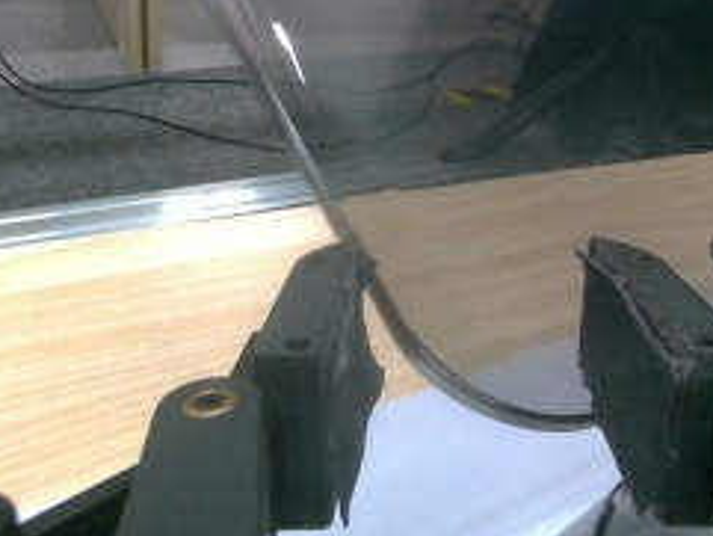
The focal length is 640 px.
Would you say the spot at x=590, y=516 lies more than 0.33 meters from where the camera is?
No
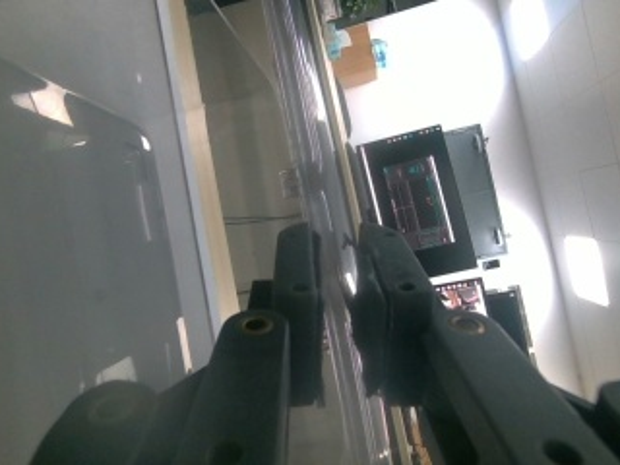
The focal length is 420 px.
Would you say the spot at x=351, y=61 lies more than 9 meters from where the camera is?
No
